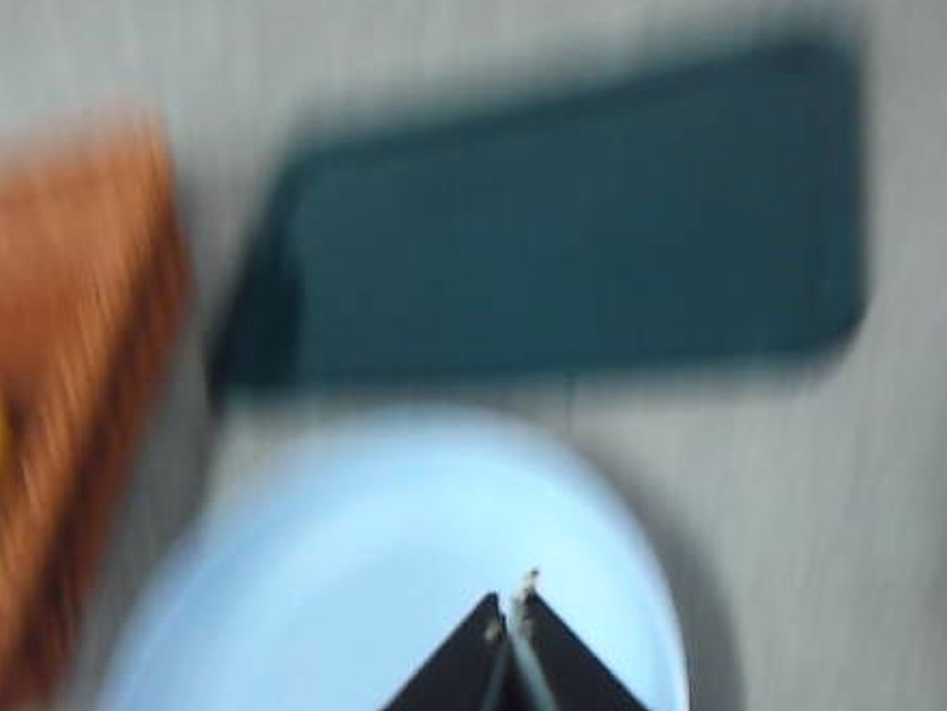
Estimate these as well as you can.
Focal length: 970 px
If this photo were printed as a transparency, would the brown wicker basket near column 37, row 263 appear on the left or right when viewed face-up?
left

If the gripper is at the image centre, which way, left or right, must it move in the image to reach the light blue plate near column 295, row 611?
left

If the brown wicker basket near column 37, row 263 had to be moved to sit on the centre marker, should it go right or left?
right

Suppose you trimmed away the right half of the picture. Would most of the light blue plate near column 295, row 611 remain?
yes

